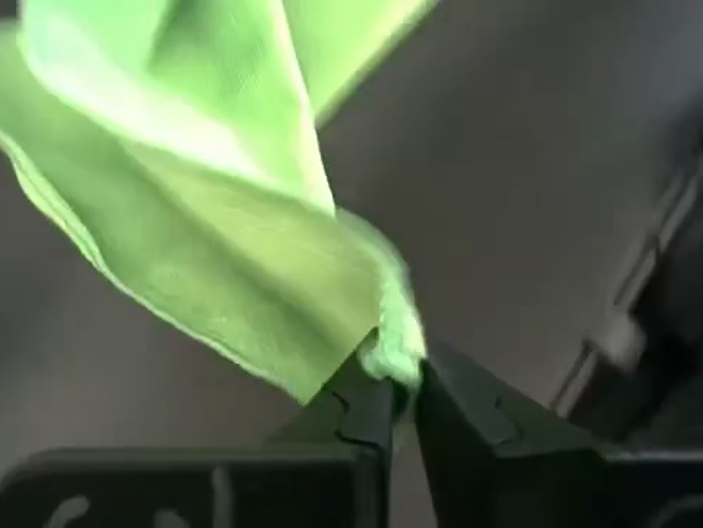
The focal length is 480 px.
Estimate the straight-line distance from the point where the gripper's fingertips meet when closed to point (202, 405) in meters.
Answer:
0.171

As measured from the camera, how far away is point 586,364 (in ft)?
0.947

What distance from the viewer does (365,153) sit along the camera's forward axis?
0.840ft

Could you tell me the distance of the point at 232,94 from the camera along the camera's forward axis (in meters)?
0.206

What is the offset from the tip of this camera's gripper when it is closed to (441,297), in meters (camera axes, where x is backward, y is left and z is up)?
(-0.159, -0.039, 0.001)

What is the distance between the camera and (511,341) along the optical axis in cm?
27.8

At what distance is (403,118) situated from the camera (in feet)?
0.851

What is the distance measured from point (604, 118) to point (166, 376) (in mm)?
290

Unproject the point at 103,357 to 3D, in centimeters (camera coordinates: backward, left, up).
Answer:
(-23.4, 12.2, -4.6)

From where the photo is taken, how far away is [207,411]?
0.805 ft

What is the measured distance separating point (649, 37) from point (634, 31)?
0.011 m

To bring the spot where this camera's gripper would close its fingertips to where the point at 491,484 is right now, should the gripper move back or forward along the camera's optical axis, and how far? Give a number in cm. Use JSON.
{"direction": "back", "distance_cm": 5.1}

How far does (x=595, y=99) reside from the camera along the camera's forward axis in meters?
0.283

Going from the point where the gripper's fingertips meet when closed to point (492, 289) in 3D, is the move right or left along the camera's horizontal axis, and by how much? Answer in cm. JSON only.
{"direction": "right", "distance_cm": 7.0}

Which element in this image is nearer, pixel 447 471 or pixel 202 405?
pixel 447 471

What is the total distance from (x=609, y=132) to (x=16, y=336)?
1.123 ft

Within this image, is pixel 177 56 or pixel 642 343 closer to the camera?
pixel 177 56

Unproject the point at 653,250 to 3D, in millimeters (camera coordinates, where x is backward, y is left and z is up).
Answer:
(-296, -192, 9)

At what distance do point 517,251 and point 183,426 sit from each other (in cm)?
20.7

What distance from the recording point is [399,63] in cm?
25.8

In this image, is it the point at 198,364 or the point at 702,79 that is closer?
the point at 198,364

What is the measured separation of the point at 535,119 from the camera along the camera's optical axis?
0.903ft

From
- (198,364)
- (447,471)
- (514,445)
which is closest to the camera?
(514,445)

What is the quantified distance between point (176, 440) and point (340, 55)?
8.57 inches

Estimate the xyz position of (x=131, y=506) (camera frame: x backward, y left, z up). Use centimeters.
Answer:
(-3.6, 1.7, -1.9)

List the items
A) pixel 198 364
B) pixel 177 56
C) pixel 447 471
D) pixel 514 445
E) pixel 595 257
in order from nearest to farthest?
pixel 514 445, pixel 447 471, pixel 177 56, pixel 198 364, pixel 595 257
